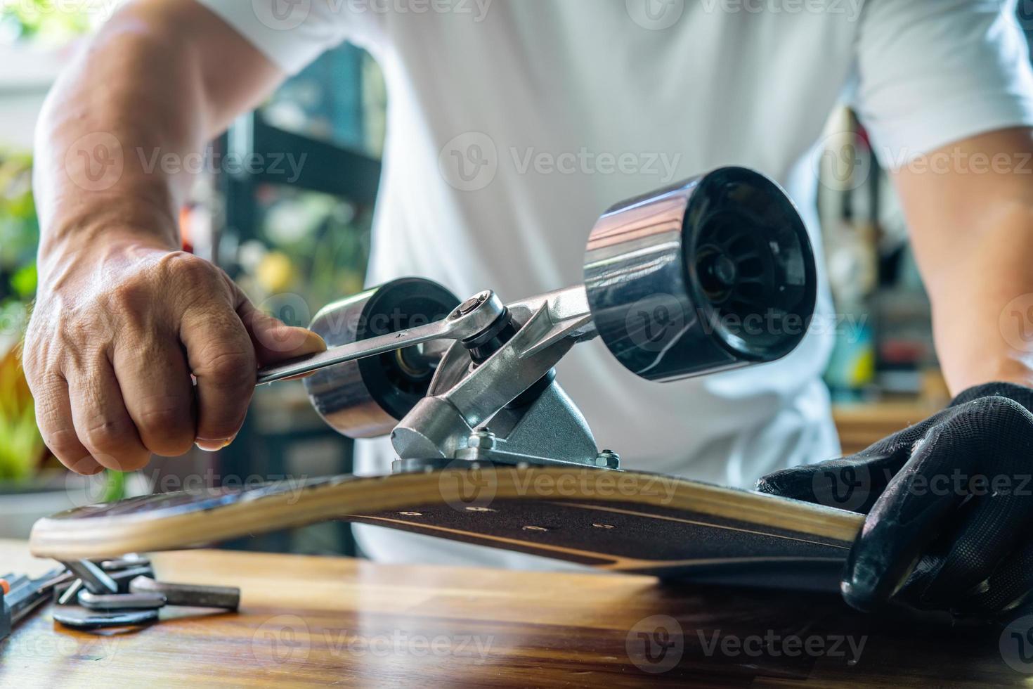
sensor-to-chrome wrench handle distance: 20.5 inches
farther from viewpoint the spot at pixel (160,51) vs the spot at pixel (100,226): the spot at pixel (160,51)
the spot at pixel (514,478) depth value: 17.4 inches
